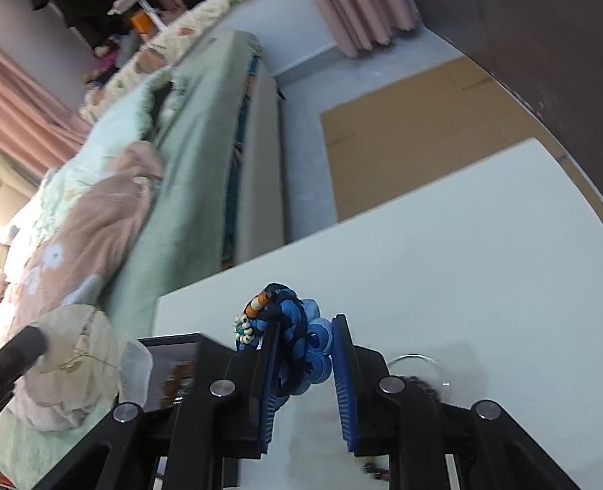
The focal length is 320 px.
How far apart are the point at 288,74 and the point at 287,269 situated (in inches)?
62.49

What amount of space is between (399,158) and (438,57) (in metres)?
0.635

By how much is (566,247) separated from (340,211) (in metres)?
0.786

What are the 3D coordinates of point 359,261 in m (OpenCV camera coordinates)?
(0.047, 0.013, 0.259)

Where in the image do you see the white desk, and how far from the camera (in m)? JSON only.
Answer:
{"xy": [488, 251], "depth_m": 0.202}

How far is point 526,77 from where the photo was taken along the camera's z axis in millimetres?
670

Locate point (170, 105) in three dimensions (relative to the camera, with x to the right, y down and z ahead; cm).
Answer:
(-38.5, -40.7, 82.4)

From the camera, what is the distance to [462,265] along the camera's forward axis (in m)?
0.209

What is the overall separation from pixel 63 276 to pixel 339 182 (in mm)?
820

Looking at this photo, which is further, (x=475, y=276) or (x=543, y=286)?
(x=475, y=276)

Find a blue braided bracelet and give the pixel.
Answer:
[299, 346]

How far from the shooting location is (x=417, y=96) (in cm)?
104.8

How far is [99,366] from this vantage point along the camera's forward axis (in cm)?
16.3

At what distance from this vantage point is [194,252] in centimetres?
48.8

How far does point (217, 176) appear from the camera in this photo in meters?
0.643

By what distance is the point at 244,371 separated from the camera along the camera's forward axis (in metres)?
0.089

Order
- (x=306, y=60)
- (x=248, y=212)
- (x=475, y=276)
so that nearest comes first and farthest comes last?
(x=475, y=276)
(x=248, y=212)
(x=306, y=60)

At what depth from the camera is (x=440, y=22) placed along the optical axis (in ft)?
3.550

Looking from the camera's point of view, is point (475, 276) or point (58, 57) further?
point (58, 57)
